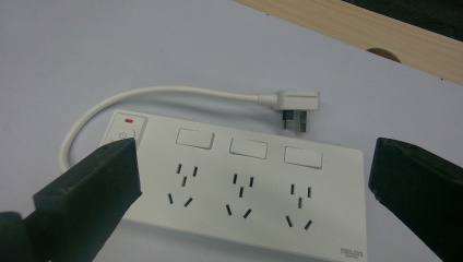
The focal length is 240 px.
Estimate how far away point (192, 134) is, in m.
0.195
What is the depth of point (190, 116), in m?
0.231
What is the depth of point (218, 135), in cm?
19.6
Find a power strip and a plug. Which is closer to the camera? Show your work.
Power strip: pixel (262, 190), depth ≈ 17.8 cm
Plug: pixel (293, 102), depth ≈ 19.8 cm
Comparison: 17.8 < 19.8
Answer: power strip
